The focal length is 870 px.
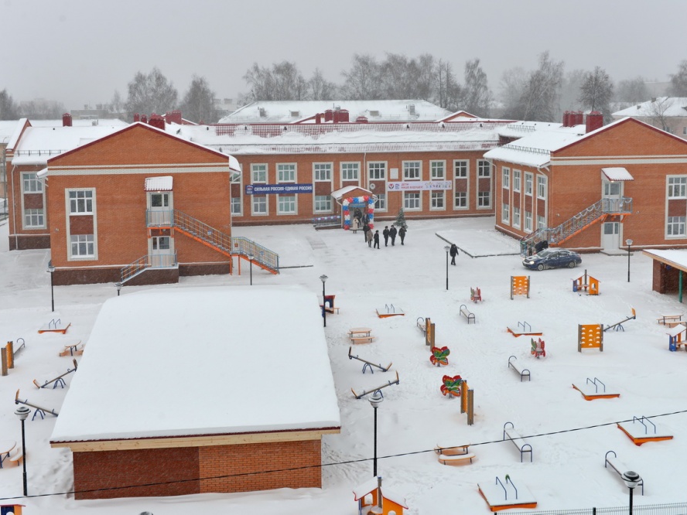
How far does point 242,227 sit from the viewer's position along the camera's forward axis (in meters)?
50.3

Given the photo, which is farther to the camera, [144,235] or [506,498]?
[144,235]

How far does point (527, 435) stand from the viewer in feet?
61.6

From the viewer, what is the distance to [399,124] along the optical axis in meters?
53.9

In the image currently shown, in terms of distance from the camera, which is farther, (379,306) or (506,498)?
(379,306)

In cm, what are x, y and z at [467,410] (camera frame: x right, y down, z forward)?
(278, 344, 1951)

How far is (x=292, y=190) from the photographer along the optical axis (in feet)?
167

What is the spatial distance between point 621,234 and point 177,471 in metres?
29.2

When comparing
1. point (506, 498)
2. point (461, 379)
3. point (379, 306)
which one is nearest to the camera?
point (506, 498)

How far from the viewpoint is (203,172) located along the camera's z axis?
3632 cm

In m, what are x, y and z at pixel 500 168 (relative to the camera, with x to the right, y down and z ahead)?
(8.62, -4.85, 47.70)

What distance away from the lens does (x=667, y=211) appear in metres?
40.6

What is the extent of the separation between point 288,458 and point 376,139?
3769 cm

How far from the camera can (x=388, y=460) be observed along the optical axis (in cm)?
1774

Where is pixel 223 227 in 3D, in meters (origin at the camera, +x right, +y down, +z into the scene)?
(-5.03, -1.25, 36.72)

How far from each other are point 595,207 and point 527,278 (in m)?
10.6

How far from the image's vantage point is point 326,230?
49132mm

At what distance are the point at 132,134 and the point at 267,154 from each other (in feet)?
50.5

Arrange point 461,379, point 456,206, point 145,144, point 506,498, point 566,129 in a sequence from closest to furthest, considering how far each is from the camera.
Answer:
point 506,498, point 461,379, point 145,144, point 566,129, point 456,206

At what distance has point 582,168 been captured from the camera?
40.2 metres

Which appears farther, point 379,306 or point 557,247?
point 557,247

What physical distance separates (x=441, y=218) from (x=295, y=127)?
10379 millimetres

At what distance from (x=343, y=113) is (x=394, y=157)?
1038 centimetres
